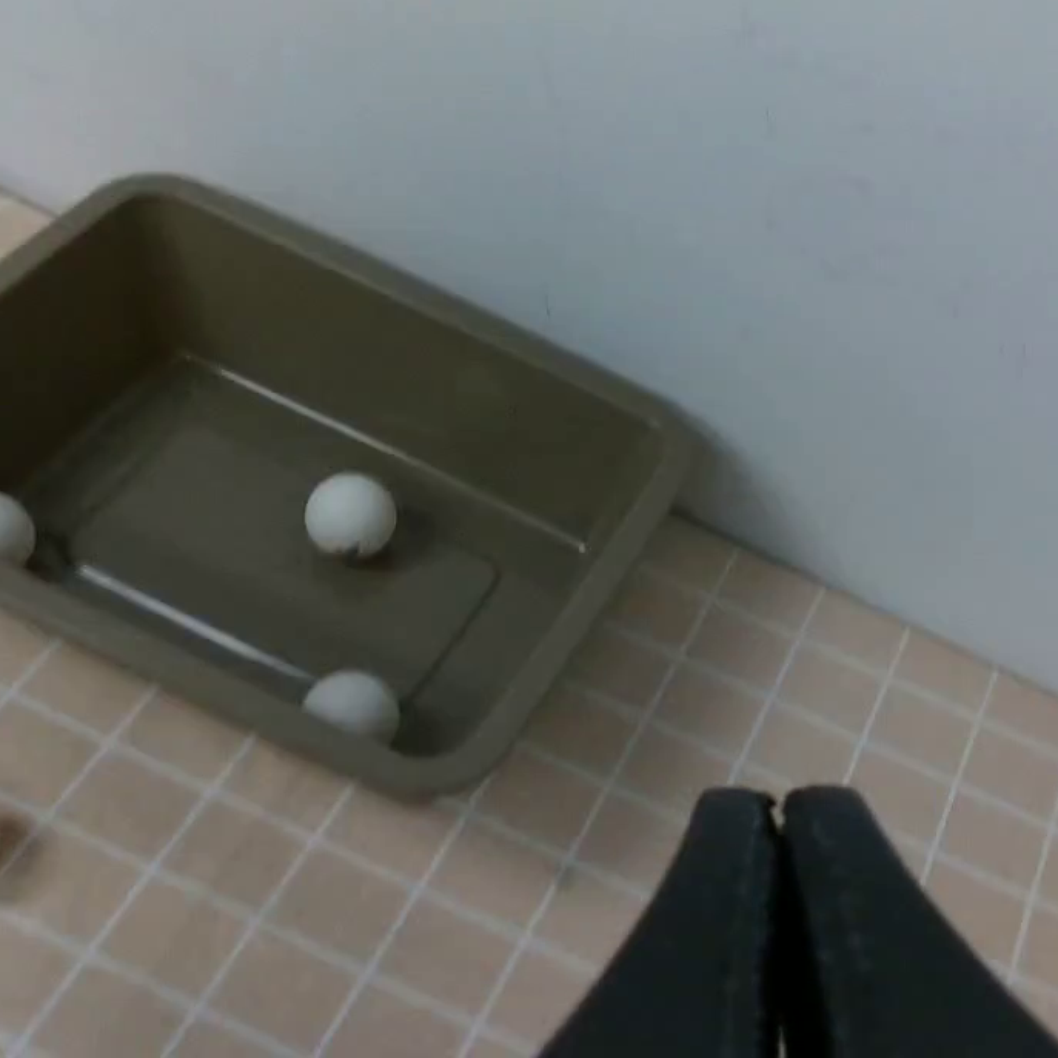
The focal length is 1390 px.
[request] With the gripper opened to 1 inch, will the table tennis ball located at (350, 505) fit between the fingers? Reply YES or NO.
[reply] NO.
